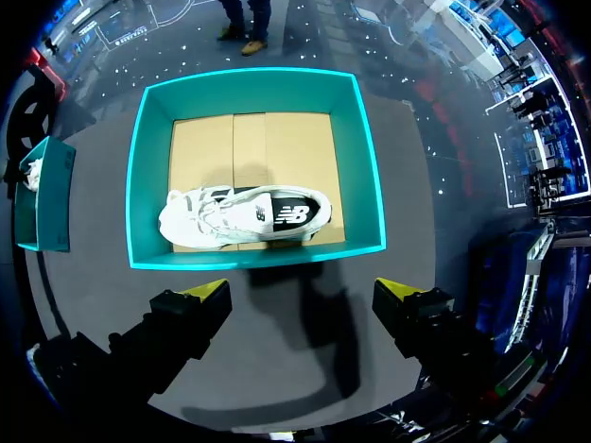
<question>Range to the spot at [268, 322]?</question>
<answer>37.2 cm.</answer>
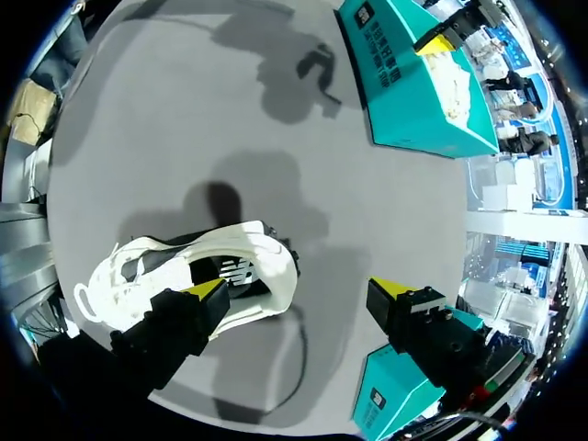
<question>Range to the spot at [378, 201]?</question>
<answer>29.2 cm.</answer>
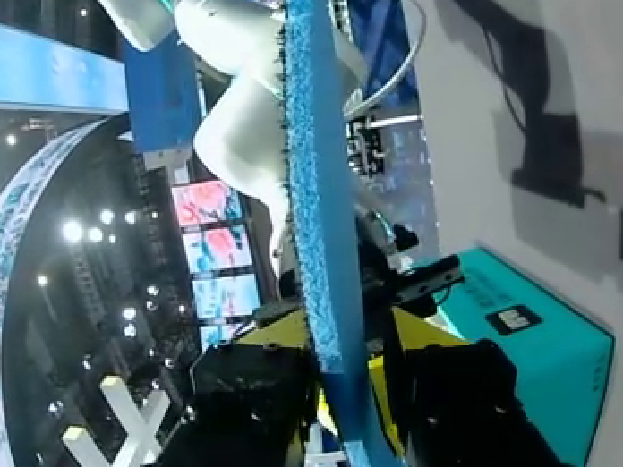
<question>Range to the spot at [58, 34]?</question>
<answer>396.5 cm.</answer>
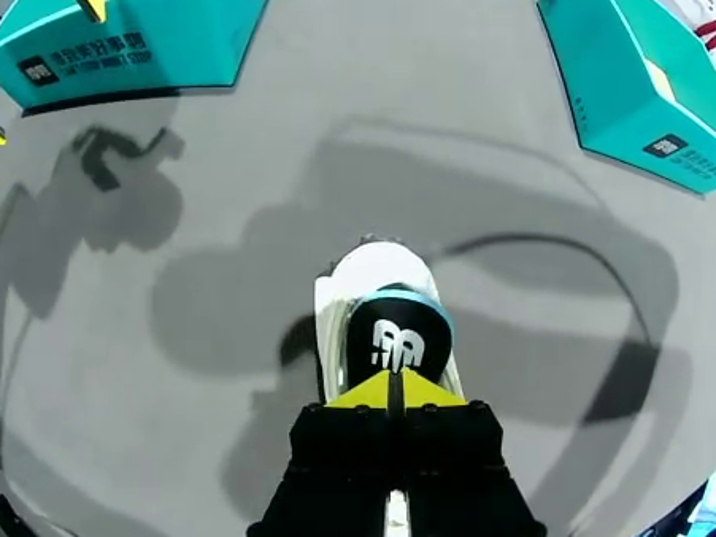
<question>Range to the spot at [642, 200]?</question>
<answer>33.6 cm.</answer>
